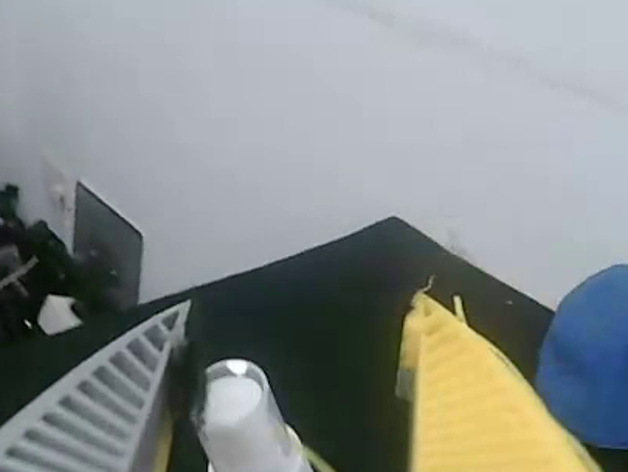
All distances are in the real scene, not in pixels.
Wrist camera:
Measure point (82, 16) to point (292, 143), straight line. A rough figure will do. 0.6 m
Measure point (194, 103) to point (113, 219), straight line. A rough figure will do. 0.4 m
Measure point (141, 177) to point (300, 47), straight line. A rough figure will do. 0.5 m
